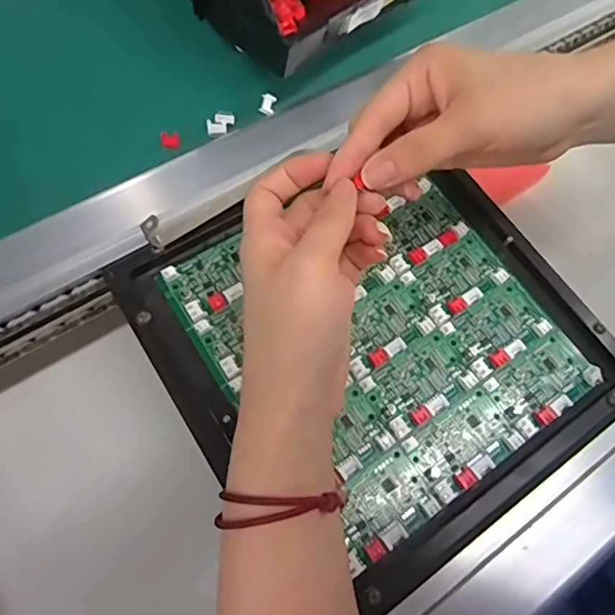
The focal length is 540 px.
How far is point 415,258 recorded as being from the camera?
12.69 inches

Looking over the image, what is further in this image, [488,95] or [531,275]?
[531,275]

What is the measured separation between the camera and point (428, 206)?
341 mm

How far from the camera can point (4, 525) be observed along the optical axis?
0.341m

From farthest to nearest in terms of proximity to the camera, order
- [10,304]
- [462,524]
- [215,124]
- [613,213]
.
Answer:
[613,213]
[215,124]
[10,304]
[462,524]

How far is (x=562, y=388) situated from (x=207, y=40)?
1.058ft

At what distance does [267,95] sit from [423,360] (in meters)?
0.206

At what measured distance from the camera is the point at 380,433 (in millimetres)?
286

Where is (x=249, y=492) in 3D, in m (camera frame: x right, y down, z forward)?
(-0.020, 0.066, 0.196)

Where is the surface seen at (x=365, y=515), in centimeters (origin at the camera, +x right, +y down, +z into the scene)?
(3.0, 10.3, 26.9)

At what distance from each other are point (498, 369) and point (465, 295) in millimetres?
47

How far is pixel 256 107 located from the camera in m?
0.361

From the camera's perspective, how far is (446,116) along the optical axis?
22.2cm

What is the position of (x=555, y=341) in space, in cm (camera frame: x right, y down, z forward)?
(14.7, 2.0, 30.8)

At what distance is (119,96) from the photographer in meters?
0.383

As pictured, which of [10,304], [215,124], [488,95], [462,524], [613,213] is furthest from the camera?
[613,213]

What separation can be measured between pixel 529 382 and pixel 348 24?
245 millimetres

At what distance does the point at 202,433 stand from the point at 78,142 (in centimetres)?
23.2

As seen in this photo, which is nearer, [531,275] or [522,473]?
[522,473]

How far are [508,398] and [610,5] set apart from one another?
341 mm

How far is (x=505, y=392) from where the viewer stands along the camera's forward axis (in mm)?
296

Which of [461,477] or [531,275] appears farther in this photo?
[531,275]

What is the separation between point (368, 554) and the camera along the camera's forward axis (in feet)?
0.849
